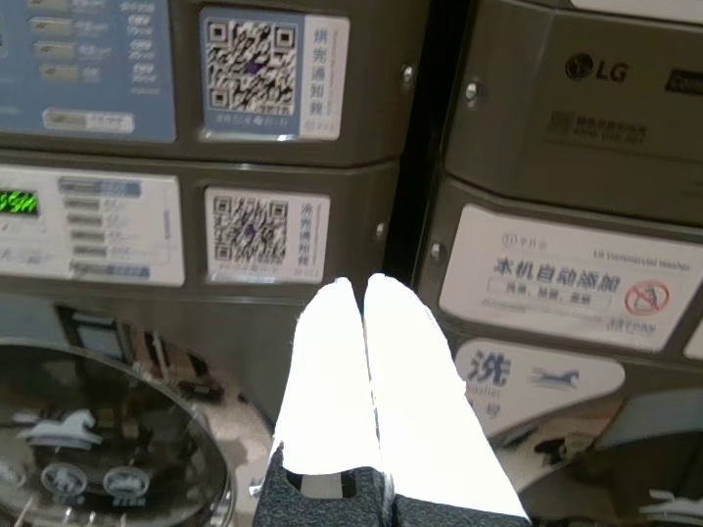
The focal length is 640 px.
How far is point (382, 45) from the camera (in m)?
0.440
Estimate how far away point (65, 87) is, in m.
0.451
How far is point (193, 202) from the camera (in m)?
0.514
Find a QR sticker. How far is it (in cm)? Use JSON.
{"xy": [263, 225], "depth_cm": 53.1}
